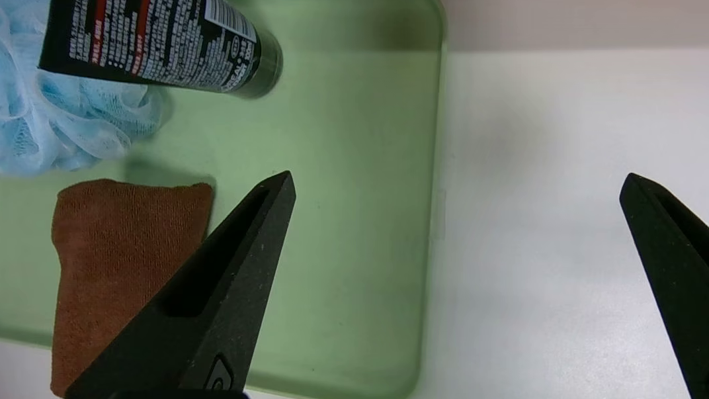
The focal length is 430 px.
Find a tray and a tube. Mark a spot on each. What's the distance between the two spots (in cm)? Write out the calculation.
Tray: pixel (340, 128), depth ≈ 28.4 cm
Tube: pixel (146, 29), depth ≈ 20.2 cm
Offset in the image plane ≈ 8.3 cm
Depth offset = 28.4 - 20.2 = 8.2 cm
Straight-line distance = √(offset in the image plane² + depth offset²) = √(8.3² + 8.2²) = 11.7 cm
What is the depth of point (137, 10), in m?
0.197
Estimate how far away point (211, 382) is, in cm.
7.6
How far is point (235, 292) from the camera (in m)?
0.086
